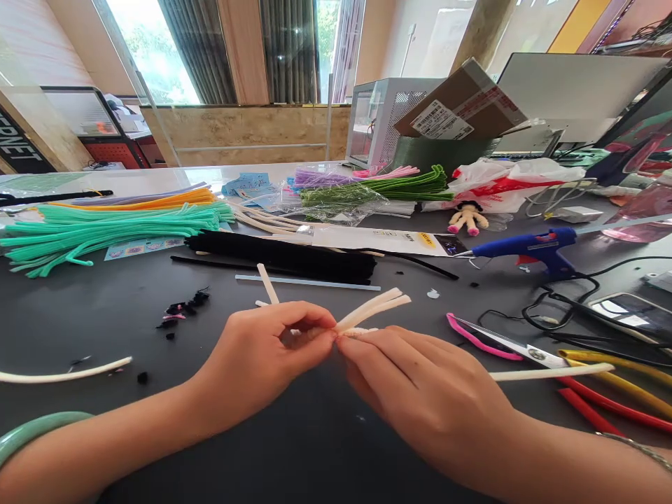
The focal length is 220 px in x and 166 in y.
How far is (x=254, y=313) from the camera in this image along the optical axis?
0.14m

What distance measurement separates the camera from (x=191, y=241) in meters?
0.36

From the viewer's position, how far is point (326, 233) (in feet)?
1.32

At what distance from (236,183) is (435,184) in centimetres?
51.0

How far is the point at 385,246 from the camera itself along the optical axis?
381mm

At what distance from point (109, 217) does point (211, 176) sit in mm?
2593

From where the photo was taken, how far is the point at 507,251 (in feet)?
1.13

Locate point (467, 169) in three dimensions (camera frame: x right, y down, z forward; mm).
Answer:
(287, -245, 534)

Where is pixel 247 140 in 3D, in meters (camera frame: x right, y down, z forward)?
(-0.865, -1.451, 2.053)

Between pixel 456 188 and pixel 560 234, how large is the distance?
0.27 metres

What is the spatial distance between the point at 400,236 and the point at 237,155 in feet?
7.76

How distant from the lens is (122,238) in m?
0.35

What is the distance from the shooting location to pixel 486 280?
34.3cm

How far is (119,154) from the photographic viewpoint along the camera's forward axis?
243.4 centimetres

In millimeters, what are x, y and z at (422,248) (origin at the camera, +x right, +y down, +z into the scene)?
(142, -7, 393)

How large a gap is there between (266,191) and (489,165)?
56.1cm

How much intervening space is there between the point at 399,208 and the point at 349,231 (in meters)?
0.17

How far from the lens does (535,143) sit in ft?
3.16
